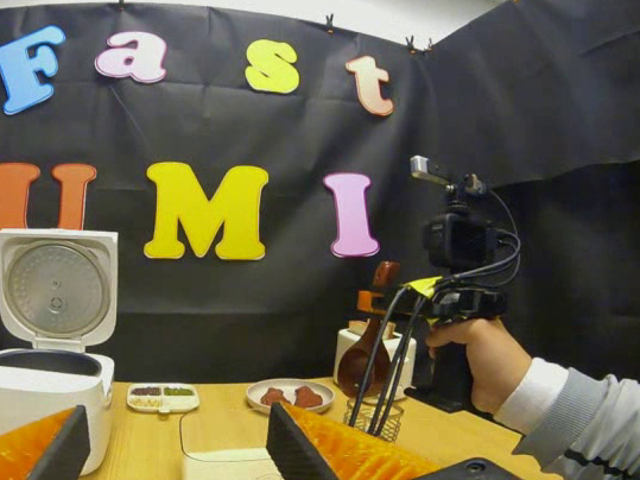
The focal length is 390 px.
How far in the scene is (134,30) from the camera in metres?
0.951

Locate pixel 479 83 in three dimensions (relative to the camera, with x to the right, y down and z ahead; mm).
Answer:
(664, -646, 1257)

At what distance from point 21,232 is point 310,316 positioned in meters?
0.826

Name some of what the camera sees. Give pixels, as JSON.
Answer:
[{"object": "chopstick holder", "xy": [376, 421]}]

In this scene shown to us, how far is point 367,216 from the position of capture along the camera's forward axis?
3.930 feet

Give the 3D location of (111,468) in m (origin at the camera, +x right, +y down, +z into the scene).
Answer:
(-0.275, 0.397, 0.407)

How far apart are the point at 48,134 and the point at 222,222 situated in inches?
23.21

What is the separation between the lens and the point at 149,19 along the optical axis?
974 millimetres

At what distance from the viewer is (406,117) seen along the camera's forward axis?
1307 millimetres

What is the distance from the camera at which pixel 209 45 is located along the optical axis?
105.3cm

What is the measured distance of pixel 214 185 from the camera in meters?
1.033

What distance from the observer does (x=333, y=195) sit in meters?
1.177

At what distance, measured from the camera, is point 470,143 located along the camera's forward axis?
1301 millimetres

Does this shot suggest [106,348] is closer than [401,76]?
Yes

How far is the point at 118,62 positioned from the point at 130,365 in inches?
40.73

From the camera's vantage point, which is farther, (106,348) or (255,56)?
(255,56)

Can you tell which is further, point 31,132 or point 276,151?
point 276,151

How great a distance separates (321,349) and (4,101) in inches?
51.27
